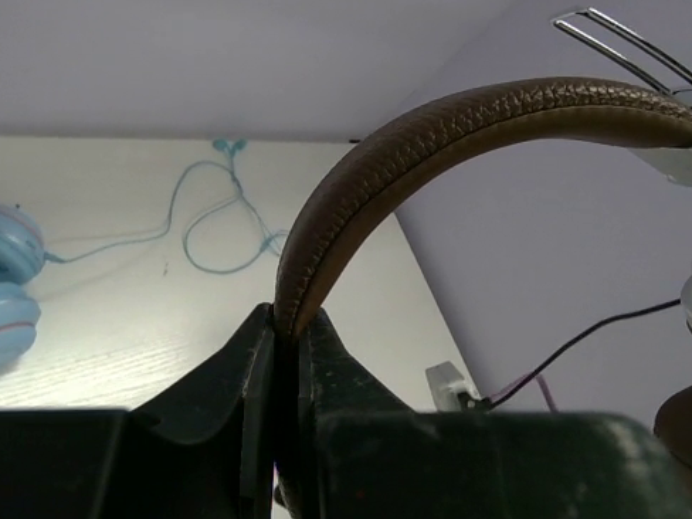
The actual distance between the spot at 63,180 and the spot at 342,152 is close to 48.2 cm.
The spot at 170,348 is at a depth of 61.0 cm.
The segment joining the spot at 653,302 and the spot at 267,366 has a length of 74.2 cm.
In terms of distance to the camera, between the spot at 342,152 and the spot at 172,160 the larger belongs to the spot at 342,152.
From where the picture was taken, the spot at 63,180 is about 61.4 cm away.
